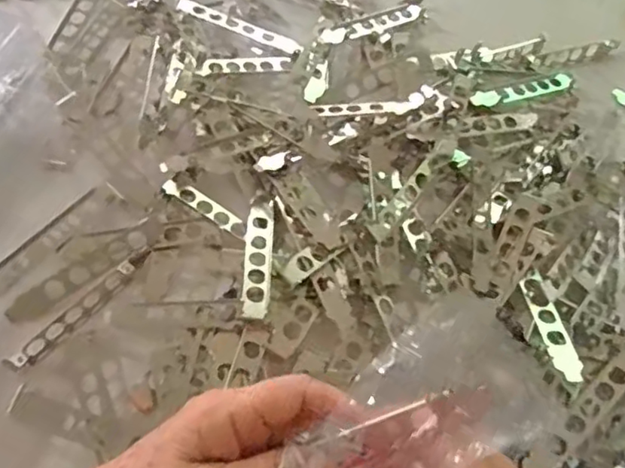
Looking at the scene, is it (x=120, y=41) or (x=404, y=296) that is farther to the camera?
(x=120, y=41)

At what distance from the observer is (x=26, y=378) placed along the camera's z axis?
0.391 meters

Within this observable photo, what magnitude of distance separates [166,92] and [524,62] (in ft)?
1.124

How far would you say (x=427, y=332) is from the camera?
42.5 cm

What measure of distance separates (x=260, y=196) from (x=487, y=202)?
180 millimetres

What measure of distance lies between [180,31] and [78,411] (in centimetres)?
34.2

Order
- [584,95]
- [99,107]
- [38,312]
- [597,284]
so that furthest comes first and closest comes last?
1. [584,95]
2. [99,107]
3. [597,284]
4. [38,312]

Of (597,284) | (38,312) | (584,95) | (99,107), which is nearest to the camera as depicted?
(38,312)

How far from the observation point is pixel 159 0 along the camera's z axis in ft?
1.816

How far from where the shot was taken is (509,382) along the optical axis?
418 millimetres

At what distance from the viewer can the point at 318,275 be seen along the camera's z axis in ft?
1.393

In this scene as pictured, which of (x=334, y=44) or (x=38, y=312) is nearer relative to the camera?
(x=38, y=312)

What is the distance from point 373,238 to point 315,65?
186mm

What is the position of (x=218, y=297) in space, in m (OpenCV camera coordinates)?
(-0.067, 0.046, 0.424)

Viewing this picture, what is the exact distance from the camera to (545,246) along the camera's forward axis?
45.6 centimetres

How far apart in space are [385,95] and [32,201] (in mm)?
311

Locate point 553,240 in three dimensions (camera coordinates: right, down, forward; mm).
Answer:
(188, 5, 464)

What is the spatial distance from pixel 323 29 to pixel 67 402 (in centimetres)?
38.9

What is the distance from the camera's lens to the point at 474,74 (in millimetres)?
546

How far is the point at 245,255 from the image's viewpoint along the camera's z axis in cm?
42.9

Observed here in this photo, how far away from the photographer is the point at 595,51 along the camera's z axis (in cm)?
60.1

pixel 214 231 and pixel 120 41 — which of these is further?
pixel 120 41

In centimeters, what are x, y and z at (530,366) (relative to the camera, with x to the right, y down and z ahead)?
(15.7, 9.6, 42.7)
